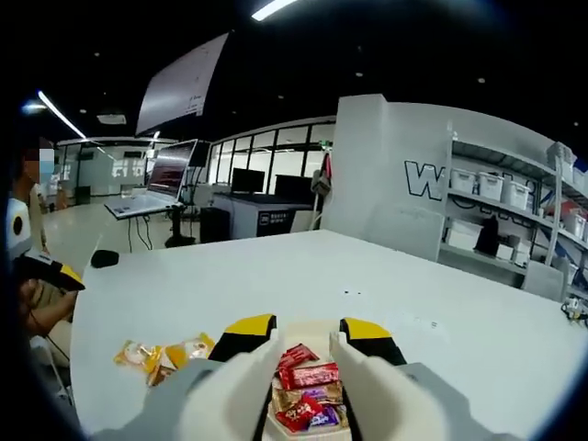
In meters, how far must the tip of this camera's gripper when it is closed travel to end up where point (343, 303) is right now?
0.308

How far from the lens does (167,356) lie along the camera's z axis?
0.563ft

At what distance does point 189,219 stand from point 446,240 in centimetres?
468.8

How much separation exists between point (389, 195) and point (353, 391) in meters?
2.676

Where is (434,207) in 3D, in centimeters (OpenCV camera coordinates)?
(164.1, -30.0, 208.0)

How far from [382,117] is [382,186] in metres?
1.003

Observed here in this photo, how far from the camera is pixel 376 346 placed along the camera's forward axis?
73 mm

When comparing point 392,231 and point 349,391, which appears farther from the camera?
point 392,231

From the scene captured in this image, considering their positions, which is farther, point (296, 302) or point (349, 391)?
point (296, 302)

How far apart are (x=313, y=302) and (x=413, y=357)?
0.239 metres

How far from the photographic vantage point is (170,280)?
1.177 feet

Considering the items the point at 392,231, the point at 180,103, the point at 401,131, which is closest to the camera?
the point at 180,103

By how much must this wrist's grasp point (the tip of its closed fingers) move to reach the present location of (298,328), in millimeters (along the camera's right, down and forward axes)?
(-23, 100, 154)

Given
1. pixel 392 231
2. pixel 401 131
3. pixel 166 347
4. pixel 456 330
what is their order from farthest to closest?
pixel 401 131 → pixel 392 231 → pixel 456 330 → pixel 166 347

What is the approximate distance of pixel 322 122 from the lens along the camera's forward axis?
3.392 metres

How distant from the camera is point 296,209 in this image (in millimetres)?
2608

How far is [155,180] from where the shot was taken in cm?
65.6

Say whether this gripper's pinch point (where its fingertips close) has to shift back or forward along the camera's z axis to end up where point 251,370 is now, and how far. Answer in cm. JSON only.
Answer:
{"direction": "back", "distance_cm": 7.2}

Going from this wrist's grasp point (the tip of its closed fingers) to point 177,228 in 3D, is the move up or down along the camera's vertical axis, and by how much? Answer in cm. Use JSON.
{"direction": "up", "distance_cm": 6.6}

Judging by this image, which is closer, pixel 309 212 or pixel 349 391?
pixel 349 391

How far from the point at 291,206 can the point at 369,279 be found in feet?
6.856

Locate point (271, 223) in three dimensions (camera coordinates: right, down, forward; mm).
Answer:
(-420, -86, 2376)

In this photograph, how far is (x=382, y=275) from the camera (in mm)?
595

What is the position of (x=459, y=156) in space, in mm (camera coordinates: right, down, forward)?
(1931, -928, 1728)

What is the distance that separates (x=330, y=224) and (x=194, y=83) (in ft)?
8.287

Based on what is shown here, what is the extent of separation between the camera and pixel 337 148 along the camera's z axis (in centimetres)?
264.3

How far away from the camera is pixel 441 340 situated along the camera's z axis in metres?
0.273
